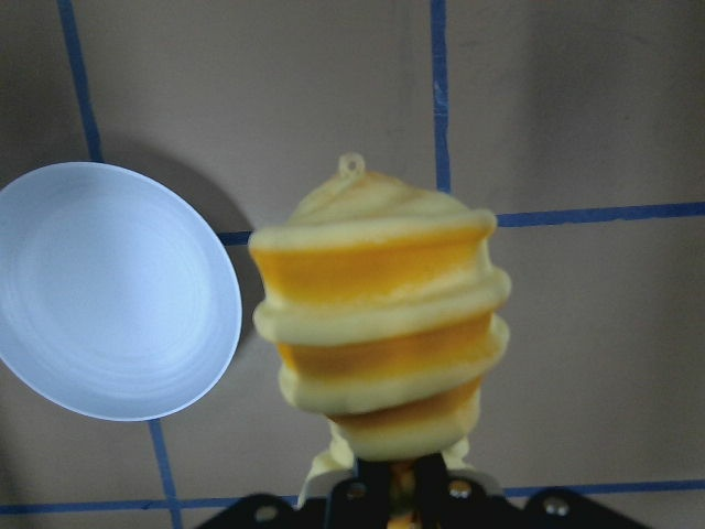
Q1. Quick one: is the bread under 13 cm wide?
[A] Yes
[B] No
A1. [A]

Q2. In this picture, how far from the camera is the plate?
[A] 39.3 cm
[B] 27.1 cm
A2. [A]

